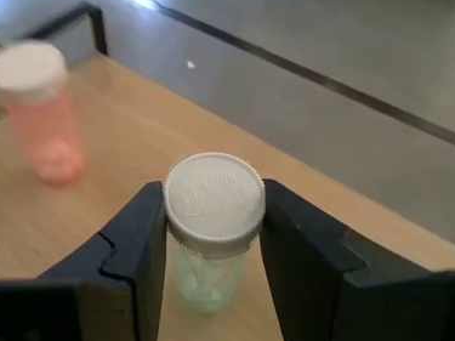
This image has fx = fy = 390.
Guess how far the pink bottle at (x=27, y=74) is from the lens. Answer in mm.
133mm.
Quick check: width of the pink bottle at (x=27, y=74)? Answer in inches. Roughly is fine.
1in.
